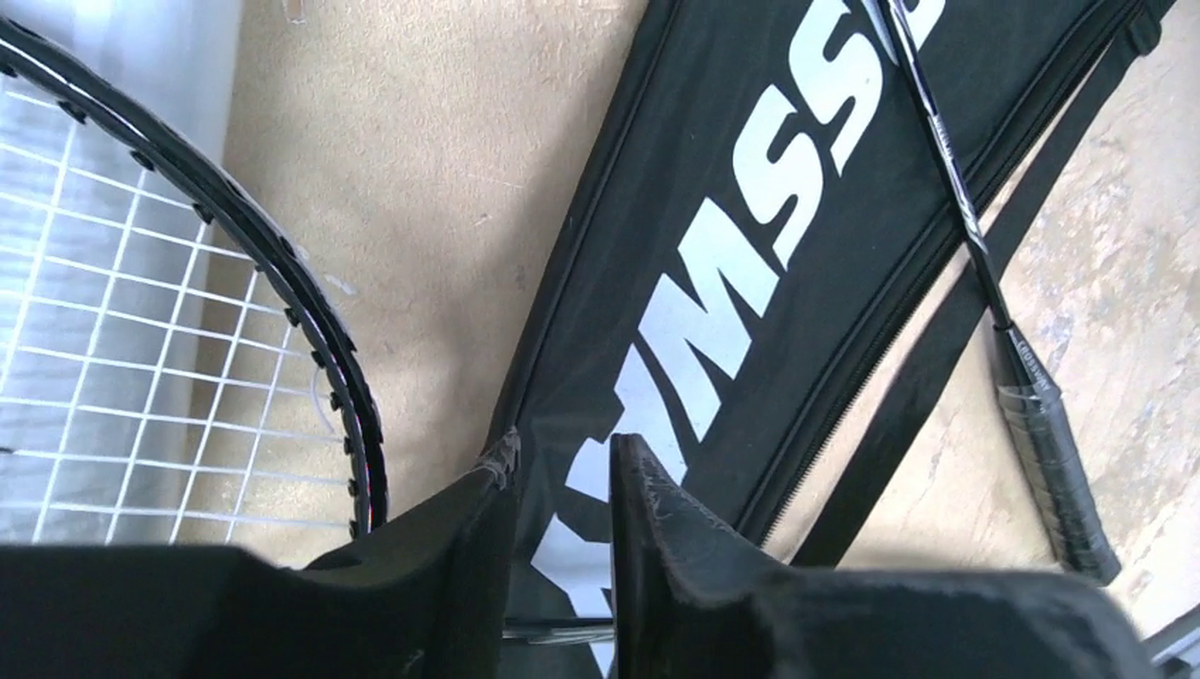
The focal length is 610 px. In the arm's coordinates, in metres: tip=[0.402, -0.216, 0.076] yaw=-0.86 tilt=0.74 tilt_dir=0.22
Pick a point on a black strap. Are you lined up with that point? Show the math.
Black strap: pixel (927, 368)
Where the gripper would land, going straight down: (534, 408)
Error right in the picture: about 0.194 m
Error up in the picture: about -0.010 m, after correcting for the viewing angle (in raw pixels, the point is above the landing spot)
Picture right, in the arm's axes = (cos(yaw), sin(yaw)) = (cos(-0.86), sin(-0.86)) = (0.652, -0.758)
Picture up, in the arm's axes = (-sin(yaw), cos(yaw)) = (0.758, 0.652)
Move = error right * picture right + error up * picture up = 0.194 * (0.652, -0.758) + (-0.010) * (0.758, 0.652) = (0.119, -0.154) m
New position = tip + move = (0.402, -0.216) + (0.119, -0.154) = (0.521, -0.370) m
Distance to move = sqrt(0.119^2 + (-0.154)^2) = 0.195 m
Lined up (within 0.02 m)? 0.195 >= 0.02, so no
